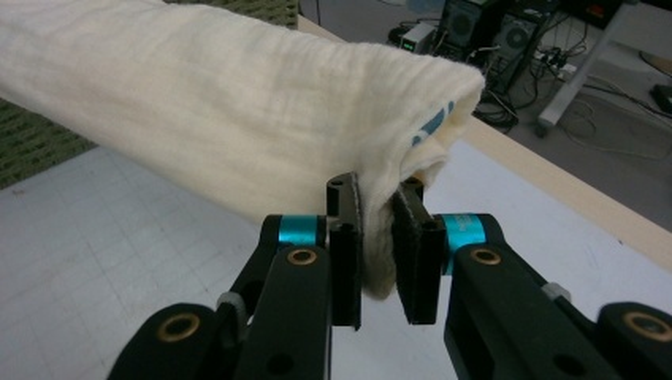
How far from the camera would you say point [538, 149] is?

1.363 metres.

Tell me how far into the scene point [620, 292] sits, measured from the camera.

0.264 metres.

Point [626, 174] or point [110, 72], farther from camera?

Point [626, 174].

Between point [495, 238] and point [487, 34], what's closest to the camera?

Point [495, 238].

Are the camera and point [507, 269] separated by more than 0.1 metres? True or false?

False.

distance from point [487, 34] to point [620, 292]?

1.484 metres.

